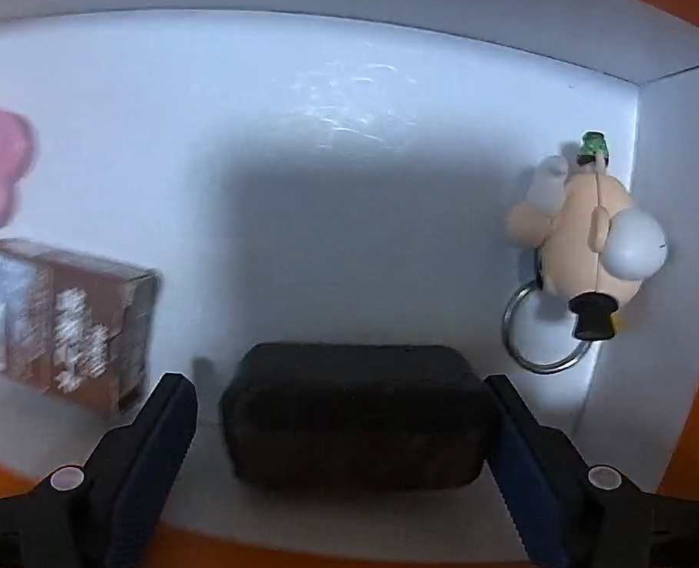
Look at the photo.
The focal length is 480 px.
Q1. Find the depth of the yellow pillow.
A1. There isn't a yellow pillow in this view.

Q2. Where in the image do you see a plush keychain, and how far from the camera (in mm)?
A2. (x=586, y=238), 108 mm

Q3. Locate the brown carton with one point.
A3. (x=62, y=330)

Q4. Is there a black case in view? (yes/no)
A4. Yes.

